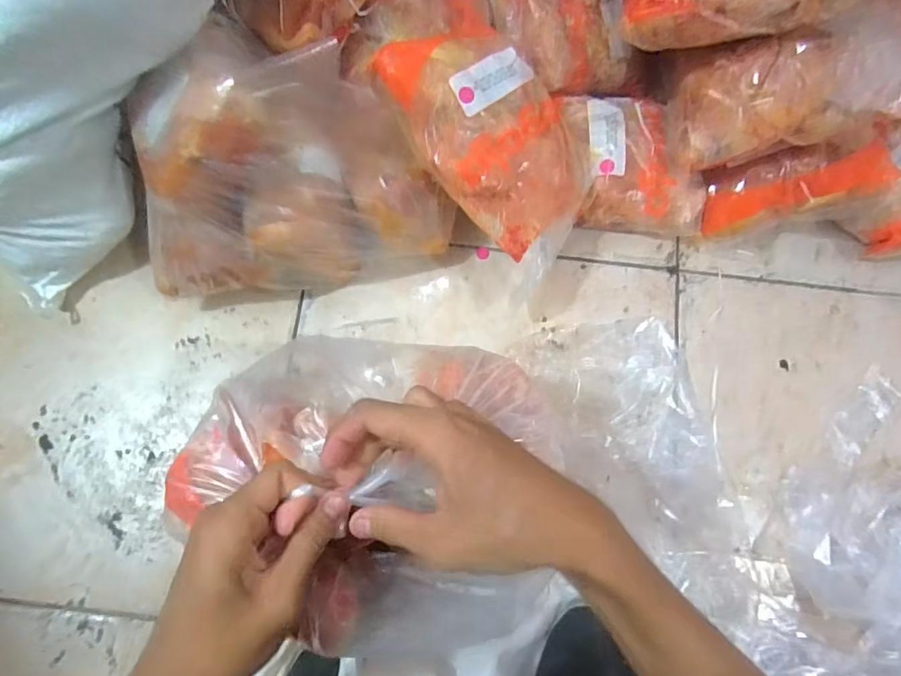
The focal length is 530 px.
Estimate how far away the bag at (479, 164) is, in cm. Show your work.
Edges: (387, 43), (546, 274)
True size ≈ 26.2 cm
Size in the image = √((546 - 387)² + (274 - 43)²) = 280 px
Depth = focal length × true size / size in the image = 530 × 26.2 / 280 = 49.6 cm
